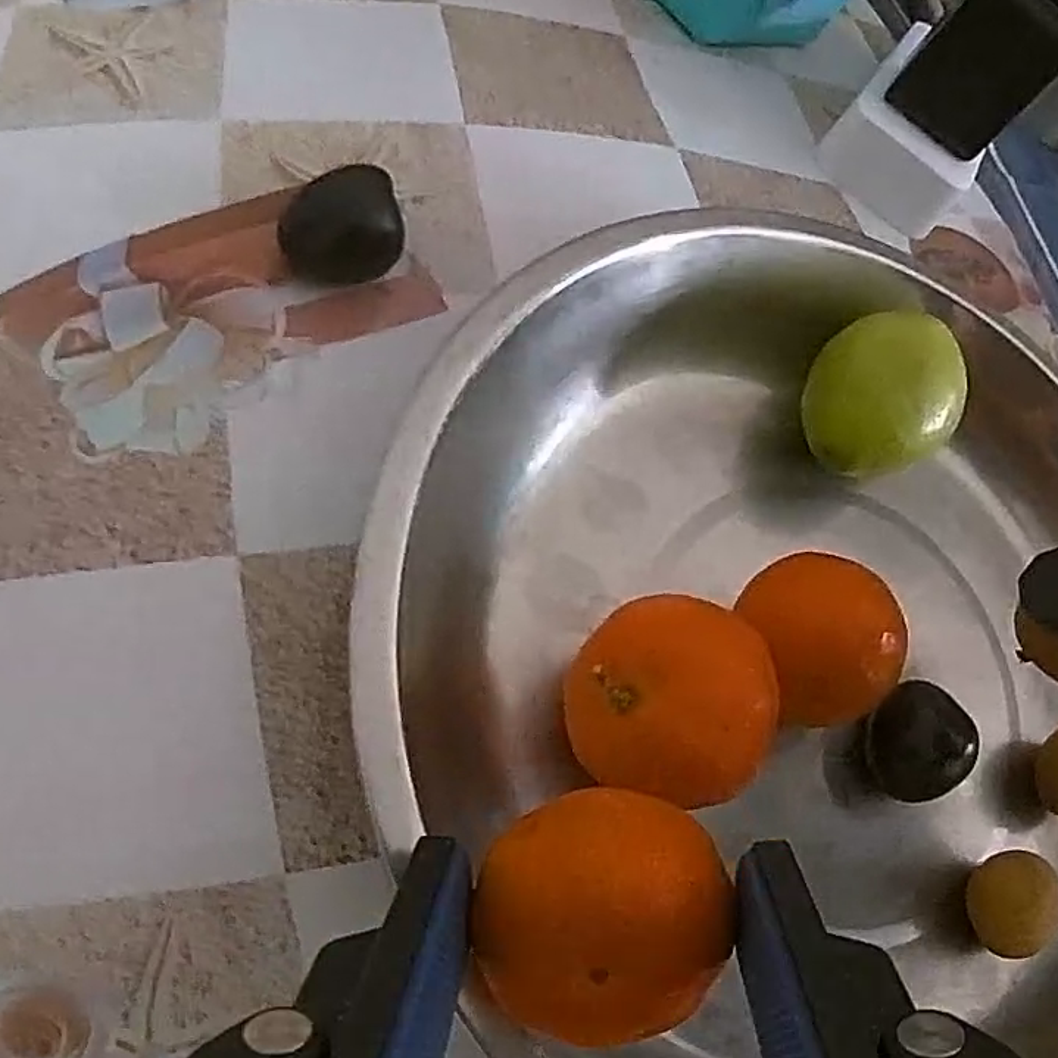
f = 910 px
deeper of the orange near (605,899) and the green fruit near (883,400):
green fruit
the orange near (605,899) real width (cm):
3.5
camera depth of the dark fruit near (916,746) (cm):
18.9
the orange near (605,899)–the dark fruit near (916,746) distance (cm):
10.5
